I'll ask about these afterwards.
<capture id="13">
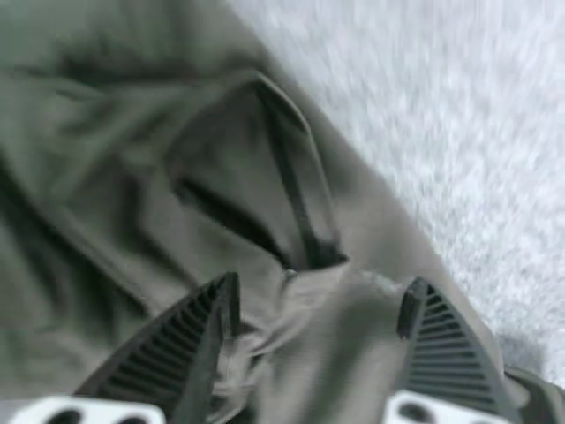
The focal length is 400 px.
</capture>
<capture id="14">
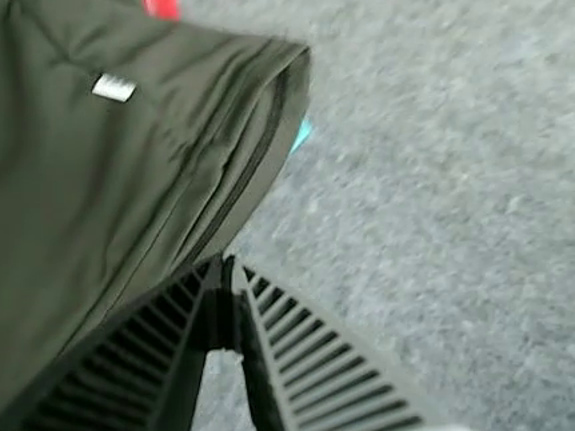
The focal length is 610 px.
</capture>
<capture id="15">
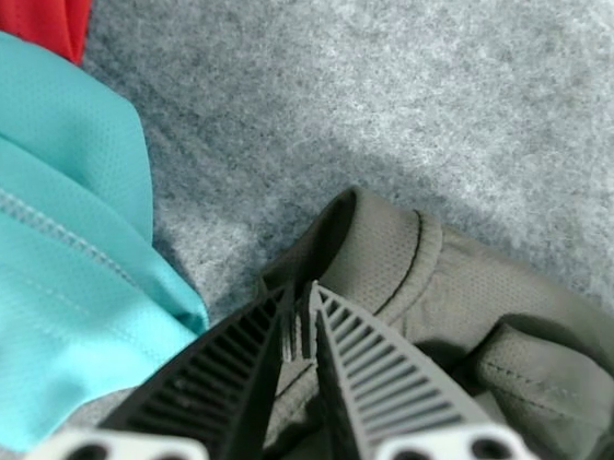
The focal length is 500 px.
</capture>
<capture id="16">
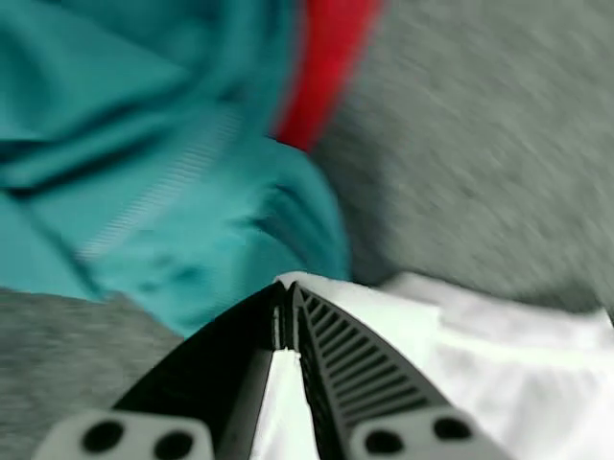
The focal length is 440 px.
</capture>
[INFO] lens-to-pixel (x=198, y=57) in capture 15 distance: 13.0 cm
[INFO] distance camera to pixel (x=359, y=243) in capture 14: 26.0 cm
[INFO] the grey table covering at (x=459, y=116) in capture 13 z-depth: 19.9 cm
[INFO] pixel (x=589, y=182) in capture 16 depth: 20.4 cm
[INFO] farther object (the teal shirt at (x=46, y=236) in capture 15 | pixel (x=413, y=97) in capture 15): Pixel (x=413, y=97) in capture 15
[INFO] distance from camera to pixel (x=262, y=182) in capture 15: 13.7 cm
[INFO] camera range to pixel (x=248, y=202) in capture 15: 13.7 cm
